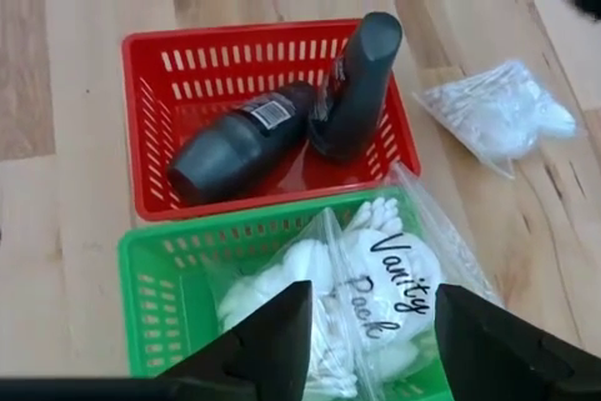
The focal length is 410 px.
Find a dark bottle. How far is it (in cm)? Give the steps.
Location: (344, 118)
Opposite edges: (329, 76), (385, 94)
Size in pixels = √((385 − 329)² + (94 − 76)²) = 59 px
Physical size ≈ 3.2 cm
Depth = focal length × physical size / size in pixels = 410 × 3.2 / 59 = 22.2 cm
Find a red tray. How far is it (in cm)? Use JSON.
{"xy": [198, 70], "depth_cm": 25.8}
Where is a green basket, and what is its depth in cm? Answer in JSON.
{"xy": [169, 301], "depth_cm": 22.8}
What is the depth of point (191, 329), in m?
0.24
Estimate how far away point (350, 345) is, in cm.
19.7
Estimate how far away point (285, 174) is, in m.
0.27
